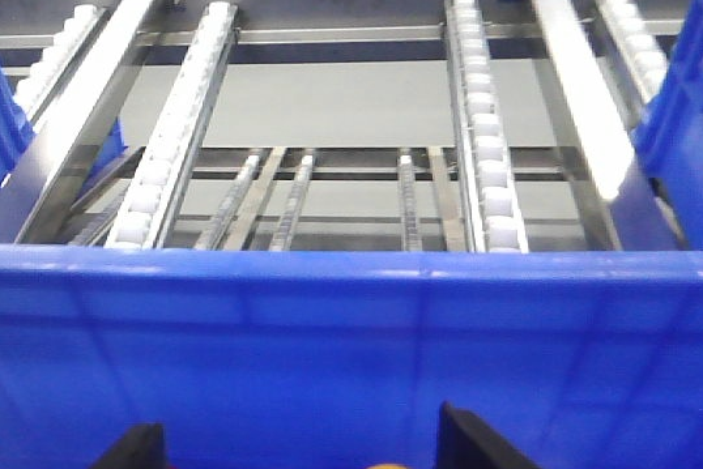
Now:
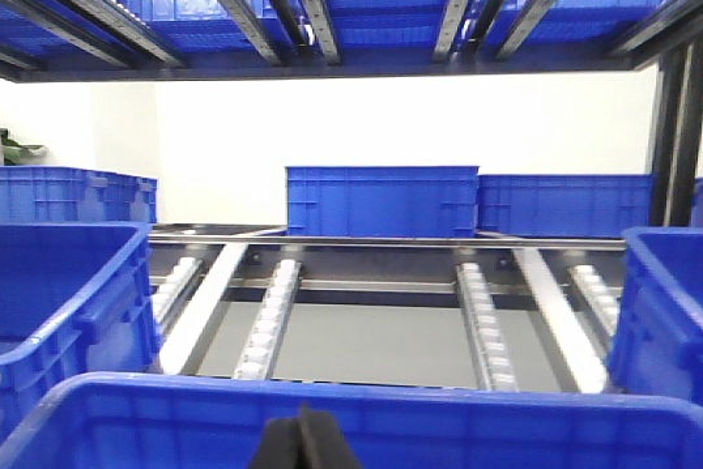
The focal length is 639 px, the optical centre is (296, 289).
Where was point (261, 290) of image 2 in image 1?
[183, 49]
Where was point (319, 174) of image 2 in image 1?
out of view
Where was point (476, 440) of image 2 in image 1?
[431, 331]
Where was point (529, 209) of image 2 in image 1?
out of view
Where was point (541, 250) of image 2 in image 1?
out of view
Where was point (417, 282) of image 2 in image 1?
[392, 26]
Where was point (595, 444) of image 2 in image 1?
[629, 333]
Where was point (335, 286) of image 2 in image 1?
[283, 38]
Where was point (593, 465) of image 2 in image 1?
[620, 359]
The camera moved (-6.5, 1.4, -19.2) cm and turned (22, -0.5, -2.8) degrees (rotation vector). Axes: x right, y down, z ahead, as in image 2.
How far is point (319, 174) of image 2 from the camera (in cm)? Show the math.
Match in image 1: out of view, so can't triangulate
Estimated depth ≈ 134.3 cm
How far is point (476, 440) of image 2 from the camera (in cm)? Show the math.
Match in image 1: (431, 331)
Lens distortion: small
With the camera's turn undone = (431, 331) rotated by (-22, 0.5, 2.8) degrees = (443, 606)
Shift in y = 606 - 440 = 166 px
Pixels from centre = 606 - 289 = 317 px
Depth = (focal length * move down - pixels from centre * move ahead) / shift = (639 * 1.4 - 317 * (-19.2)) / 166 = (894.6 - (-6086.4)) / 166 = 6981 / 166 = 42.1 cm
